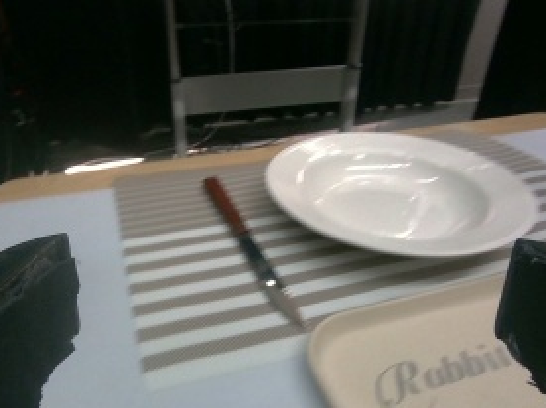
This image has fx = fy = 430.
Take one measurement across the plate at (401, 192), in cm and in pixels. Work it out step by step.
True span ≈ 20.7 cm
Edges: (265, 172), (537, 217)
Span in the image = √((537 - 265)² + (217 - 172)²) = 276 px
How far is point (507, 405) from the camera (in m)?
0.22
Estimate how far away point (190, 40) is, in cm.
179.9
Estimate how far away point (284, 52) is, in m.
2.04
